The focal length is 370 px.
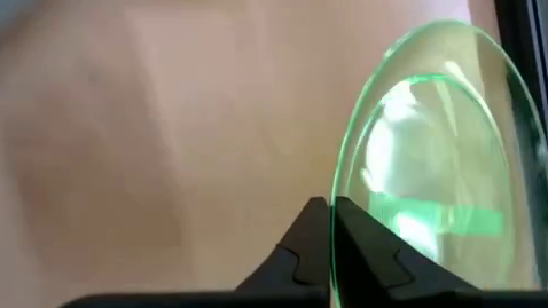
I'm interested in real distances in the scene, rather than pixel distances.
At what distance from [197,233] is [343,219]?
0.061 metres

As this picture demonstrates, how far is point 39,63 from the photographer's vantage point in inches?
4.32

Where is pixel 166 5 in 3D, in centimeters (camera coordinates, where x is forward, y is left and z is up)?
(12.8, 3.6, 5.0)

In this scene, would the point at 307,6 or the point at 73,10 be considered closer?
the point at 73,10

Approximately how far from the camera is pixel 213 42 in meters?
0.136

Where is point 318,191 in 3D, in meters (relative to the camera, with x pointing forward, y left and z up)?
(0.154, -0.018, -0.016)

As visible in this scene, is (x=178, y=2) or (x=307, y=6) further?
(x=307, y=6)

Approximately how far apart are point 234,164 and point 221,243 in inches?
1.13

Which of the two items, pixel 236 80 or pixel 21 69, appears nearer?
pixel 21 69

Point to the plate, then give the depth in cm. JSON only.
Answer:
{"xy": [462, 159], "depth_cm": 16.3}

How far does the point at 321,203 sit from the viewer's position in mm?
101

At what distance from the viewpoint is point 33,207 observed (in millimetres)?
107

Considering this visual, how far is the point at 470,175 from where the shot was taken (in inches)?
6.51

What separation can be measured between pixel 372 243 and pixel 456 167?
106 mm

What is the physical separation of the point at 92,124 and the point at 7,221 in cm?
3.5

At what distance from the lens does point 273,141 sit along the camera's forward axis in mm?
145

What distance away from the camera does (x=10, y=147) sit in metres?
0.105

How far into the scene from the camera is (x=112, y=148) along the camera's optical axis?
0.118m
